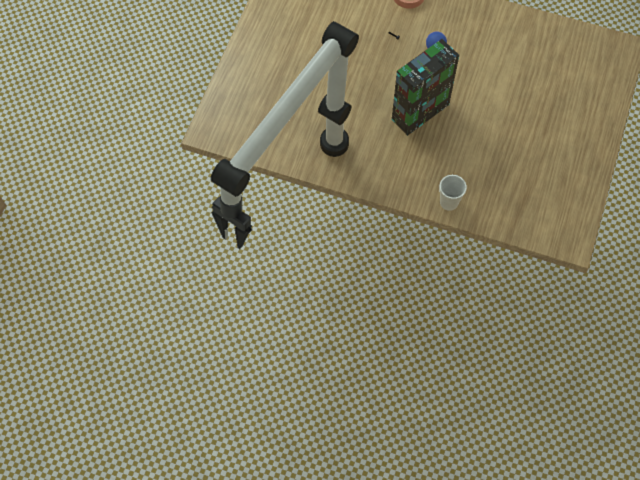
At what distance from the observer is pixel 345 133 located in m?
2.470

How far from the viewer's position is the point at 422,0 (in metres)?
2.669

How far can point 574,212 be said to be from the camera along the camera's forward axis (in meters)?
2.410

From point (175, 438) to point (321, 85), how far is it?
127.7cm

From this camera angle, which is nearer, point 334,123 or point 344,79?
point 344,79

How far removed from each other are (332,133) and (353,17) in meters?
0.438

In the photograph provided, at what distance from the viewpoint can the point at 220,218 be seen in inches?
84.15

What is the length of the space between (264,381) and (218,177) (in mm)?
1351

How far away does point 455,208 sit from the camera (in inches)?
95.13

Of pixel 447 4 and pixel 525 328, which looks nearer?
pixel 447 4

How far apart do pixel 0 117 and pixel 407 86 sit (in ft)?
6.304

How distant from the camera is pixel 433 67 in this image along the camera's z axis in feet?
7.619

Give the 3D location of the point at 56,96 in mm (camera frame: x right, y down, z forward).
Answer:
(-999, -544, 3664)

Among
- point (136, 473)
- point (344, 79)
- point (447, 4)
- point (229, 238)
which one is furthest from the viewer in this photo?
point (229, 238)

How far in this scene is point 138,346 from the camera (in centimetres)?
325.2

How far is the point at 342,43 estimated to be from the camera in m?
2.080

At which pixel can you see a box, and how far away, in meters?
[424,86], 2.336 meters

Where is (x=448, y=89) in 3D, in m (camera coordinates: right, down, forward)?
(0.326, -0.382, 2.456)
